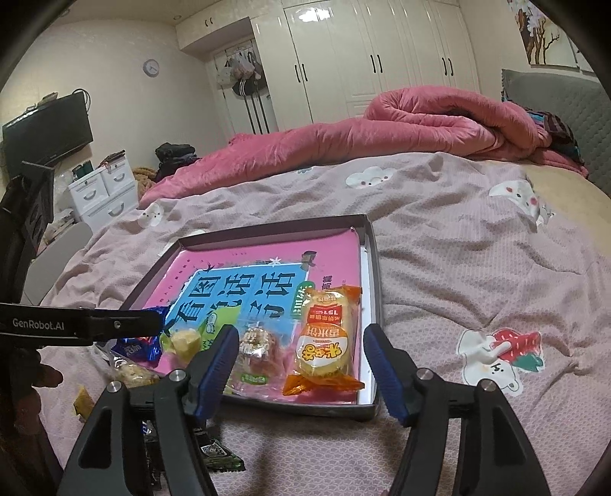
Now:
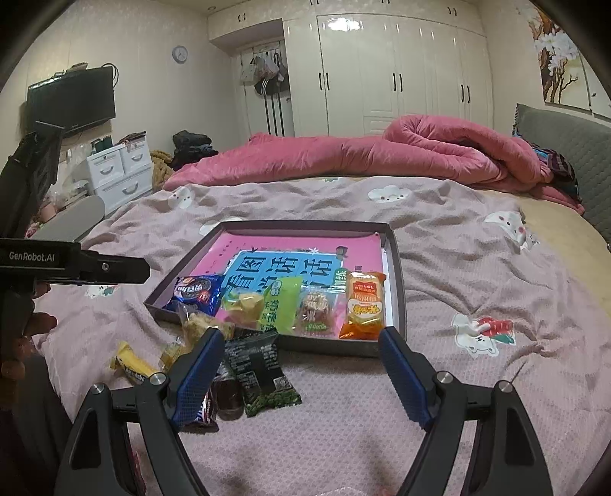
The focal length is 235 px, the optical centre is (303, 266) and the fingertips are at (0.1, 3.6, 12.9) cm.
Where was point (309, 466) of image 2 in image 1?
out of view
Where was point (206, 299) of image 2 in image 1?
[148, 338]
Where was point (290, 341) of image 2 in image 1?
[223, 397]
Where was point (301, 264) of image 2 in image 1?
[257, 281]
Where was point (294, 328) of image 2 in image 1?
[230, 378]
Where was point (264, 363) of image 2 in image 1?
[191, 425]
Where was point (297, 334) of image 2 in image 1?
[230, 390]
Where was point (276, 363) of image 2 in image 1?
[201, 429]
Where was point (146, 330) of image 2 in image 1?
[100, 373]
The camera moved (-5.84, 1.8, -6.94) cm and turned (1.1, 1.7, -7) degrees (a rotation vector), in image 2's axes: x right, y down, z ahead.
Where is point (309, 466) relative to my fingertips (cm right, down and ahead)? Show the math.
In image 1: out of view, so can't triangulate
Depth: about 12.1 cm
Right of the camera: about 0.5 cm
Down from the camera: about 14.1 cm
Offset = (right, down, depth) - fingertips = (0.5, 14.1, 12.1) - (0.1, 3.6, 12.9) = (0.4, 10.5, -0.8) cm
Would closing now pinch that exact spot? no
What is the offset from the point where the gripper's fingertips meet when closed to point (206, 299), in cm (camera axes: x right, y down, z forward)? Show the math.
In image 1: (148, 338)
Lens distortion: too large to triangulate
Depth: about 25.7 cm
Right of the camera: about -11.4 cm
Down from the camera: about 3.8 cm
Offset = (right, down, depth) - fingertips = (-11.4, 3.8, 25.7) - (0.1, 3.6, 12.9) = (-11.5, 0.2, 12.8) cm
Would closing now pinch that exact spot? no
